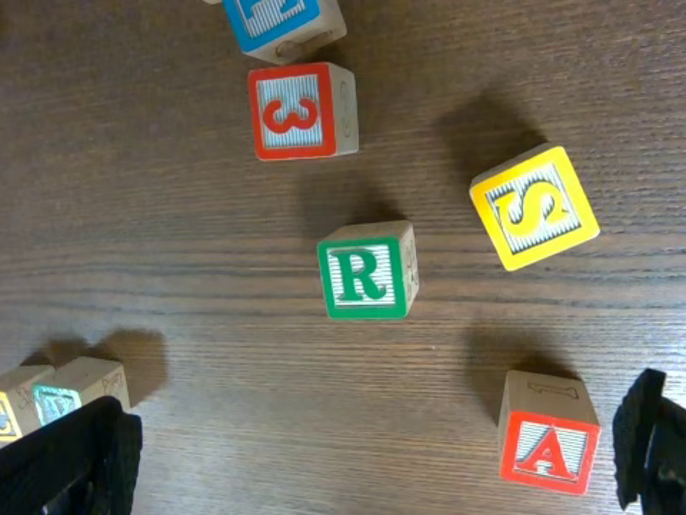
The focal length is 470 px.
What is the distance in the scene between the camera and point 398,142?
0.590 ft

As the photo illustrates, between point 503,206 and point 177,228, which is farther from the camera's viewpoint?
point 177,228

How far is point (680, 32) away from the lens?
14.5 centimetres

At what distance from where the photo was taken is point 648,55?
149 mm

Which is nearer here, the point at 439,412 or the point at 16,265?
the point at 439,412

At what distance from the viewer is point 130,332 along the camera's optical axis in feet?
0.805

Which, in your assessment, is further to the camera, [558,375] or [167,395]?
[167,395]

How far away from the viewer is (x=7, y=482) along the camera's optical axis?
2.46 inches

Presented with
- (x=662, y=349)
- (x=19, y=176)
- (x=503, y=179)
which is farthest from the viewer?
(x=19, y=176)

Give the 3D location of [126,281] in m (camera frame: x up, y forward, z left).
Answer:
(-0.012, 0.237, 0.110)

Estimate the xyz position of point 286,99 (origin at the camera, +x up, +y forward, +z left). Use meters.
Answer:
(0.053, 0.157, 0.019)

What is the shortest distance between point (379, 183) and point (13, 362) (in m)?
0.248

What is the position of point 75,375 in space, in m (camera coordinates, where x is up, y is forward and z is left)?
(-0.061, 0.240, 0.138)

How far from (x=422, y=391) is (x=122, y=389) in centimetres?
16.3

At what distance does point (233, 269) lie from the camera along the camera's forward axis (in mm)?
217

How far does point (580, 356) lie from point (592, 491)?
0.208 ft

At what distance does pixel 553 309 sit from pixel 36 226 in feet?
0.835

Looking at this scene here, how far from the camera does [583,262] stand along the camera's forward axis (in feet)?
0.562

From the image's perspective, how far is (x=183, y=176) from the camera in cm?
21.1

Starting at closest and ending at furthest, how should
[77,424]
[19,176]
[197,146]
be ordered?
[77,424] < [197,146] < [19,176]

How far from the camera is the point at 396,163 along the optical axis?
182 millimetres

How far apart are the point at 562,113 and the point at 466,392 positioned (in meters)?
0.118

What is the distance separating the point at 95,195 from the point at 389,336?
6.23 inches
